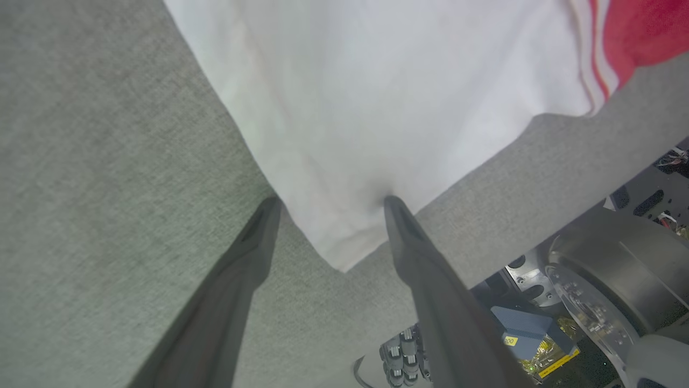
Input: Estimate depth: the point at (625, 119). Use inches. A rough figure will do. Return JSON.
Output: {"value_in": 4}
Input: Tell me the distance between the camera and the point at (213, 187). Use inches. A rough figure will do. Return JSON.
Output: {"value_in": 4}
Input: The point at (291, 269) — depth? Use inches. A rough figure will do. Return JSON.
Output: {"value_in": 5}
